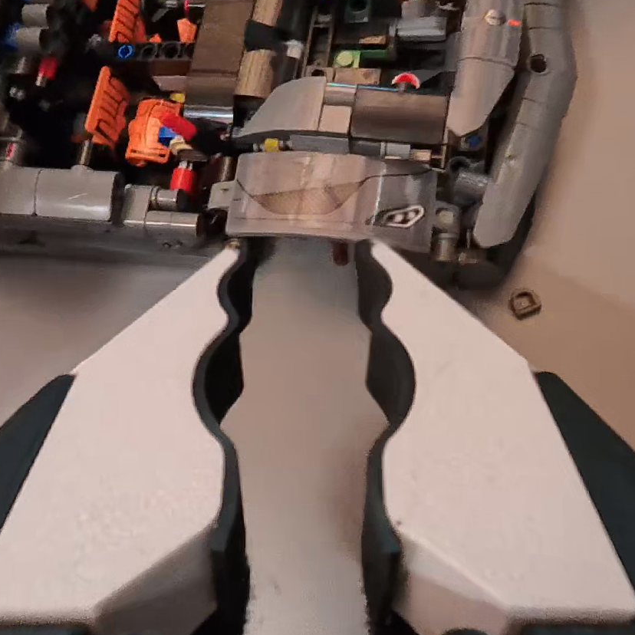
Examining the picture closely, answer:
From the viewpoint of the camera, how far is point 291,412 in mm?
198

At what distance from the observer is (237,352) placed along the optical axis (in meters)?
0.105

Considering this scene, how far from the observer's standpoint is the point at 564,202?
0.641 ft

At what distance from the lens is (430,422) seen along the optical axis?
85 mm

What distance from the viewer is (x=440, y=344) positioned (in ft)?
0.329

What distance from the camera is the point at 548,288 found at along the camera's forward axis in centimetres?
19.0

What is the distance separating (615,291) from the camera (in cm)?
18.5

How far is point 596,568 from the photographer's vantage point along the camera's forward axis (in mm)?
67

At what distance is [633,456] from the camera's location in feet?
0.264
